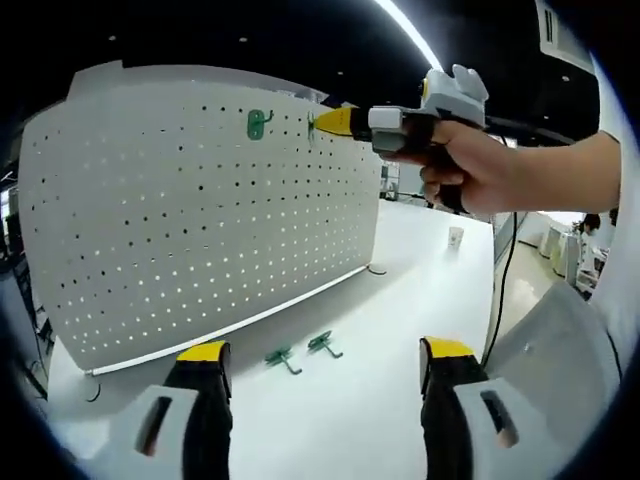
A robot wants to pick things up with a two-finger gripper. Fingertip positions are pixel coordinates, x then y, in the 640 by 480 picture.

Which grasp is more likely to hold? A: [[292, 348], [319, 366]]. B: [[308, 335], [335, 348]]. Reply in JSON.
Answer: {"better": "B", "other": "misses"}

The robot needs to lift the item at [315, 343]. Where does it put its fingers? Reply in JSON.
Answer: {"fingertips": [[312, 335], [328, 350]]}

